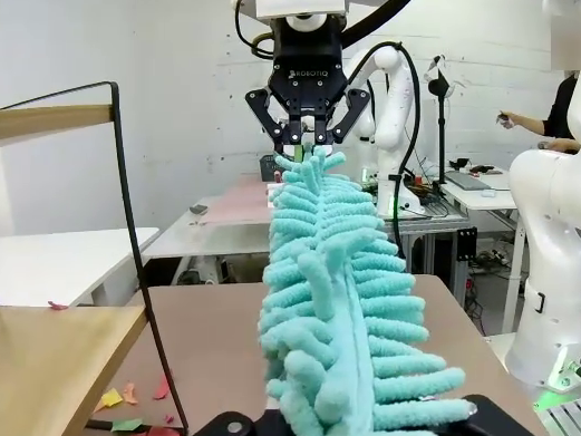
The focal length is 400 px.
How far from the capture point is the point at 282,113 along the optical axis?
380 millimetres

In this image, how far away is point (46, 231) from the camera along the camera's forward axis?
1.731 m

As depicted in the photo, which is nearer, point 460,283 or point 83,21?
point 460,283

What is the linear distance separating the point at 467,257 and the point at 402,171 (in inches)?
19.01

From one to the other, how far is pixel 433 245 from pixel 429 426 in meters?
1.743

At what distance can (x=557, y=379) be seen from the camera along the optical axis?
1.731 feet

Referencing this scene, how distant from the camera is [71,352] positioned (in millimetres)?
269

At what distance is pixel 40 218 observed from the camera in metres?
1.683

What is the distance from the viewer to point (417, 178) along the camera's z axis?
6.981 ft

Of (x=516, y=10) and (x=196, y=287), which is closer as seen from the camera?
(x=196, y=287)

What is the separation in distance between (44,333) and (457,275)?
1.661 m

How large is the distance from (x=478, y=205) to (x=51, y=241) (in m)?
1.621

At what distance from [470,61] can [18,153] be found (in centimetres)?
323.4

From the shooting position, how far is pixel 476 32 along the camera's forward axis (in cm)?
292.0

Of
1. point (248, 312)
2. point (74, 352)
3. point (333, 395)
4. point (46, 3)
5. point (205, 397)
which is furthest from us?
point (46, 3)

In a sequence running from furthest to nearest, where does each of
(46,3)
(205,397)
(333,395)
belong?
(46,3) > (205,397) > (333,395)

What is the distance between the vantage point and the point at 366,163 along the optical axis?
2.355 m

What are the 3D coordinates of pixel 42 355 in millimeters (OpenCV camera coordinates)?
(-200, 103, 266)

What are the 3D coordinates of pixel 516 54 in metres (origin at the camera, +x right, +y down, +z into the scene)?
(1.926, -1.486, 2.940)

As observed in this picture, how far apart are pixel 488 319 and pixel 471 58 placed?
2.182 metres

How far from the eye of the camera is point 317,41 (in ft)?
1.194

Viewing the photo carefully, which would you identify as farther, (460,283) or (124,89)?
(124,89)

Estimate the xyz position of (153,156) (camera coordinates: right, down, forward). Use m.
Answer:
(-1.146, -0.524, 3.222)
